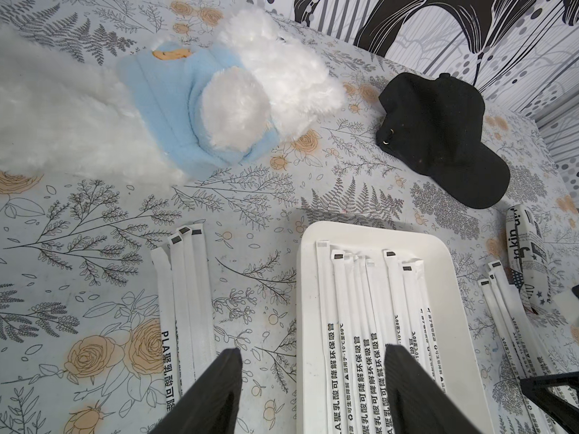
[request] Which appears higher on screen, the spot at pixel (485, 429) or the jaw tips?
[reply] The jaw tips
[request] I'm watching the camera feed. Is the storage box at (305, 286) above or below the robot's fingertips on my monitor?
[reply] Above
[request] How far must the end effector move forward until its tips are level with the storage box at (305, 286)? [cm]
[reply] 13.3 centimeters
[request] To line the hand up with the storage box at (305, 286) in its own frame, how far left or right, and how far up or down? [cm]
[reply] Left by 0.3 centimeters, down by 8.4 centimeters
